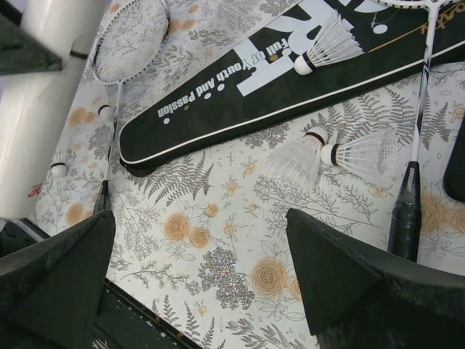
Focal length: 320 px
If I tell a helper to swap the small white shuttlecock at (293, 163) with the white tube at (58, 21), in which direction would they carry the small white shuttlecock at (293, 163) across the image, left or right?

left

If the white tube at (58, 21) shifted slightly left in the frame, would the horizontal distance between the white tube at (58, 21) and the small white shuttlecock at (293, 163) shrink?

no

